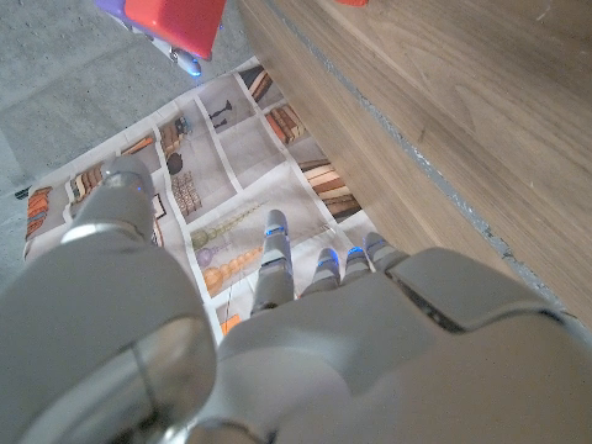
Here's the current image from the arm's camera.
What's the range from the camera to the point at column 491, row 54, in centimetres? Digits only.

18.9

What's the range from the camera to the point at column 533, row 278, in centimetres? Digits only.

24.3

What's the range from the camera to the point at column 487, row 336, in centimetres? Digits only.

5.5

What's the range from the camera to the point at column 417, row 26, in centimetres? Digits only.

23.7

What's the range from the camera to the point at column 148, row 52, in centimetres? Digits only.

79.4

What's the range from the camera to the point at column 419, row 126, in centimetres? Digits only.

29.3

